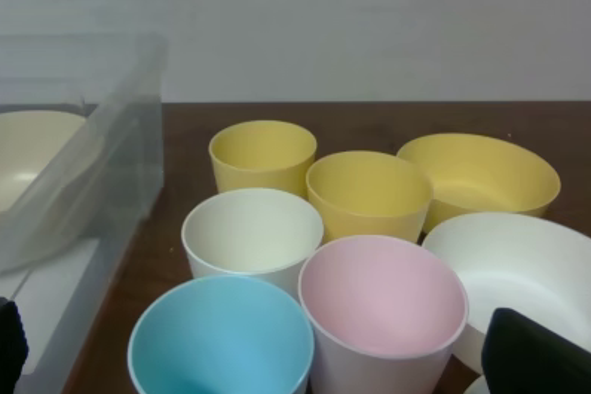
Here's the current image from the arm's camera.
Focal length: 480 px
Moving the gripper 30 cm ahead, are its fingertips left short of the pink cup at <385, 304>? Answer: no
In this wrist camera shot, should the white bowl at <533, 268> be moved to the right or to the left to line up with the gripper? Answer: left
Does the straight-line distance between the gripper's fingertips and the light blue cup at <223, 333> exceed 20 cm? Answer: no
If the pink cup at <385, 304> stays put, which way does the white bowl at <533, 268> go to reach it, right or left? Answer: left
